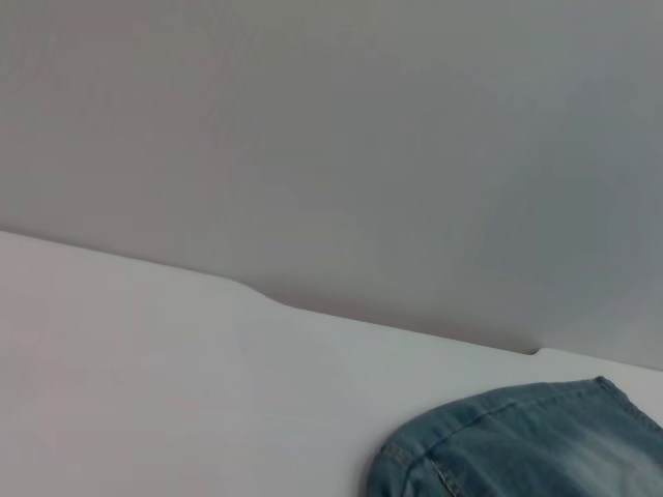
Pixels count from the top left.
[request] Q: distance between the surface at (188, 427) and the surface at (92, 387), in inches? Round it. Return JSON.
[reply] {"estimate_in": 2}
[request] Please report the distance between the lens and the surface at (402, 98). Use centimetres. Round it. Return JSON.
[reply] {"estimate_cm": 47}
